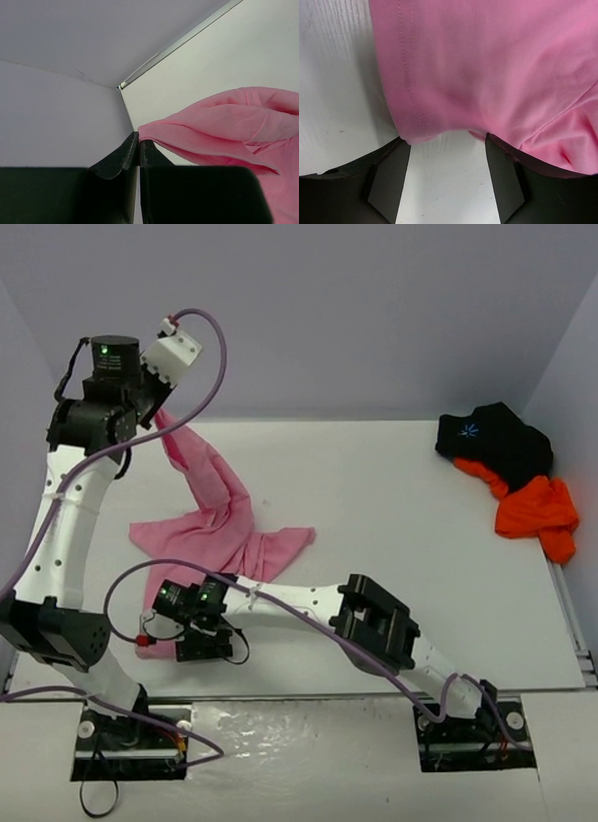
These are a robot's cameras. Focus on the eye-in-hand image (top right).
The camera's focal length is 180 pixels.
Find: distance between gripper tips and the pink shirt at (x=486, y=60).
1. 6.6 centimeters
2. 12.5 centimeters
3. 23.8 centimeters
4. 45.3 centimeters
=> 1
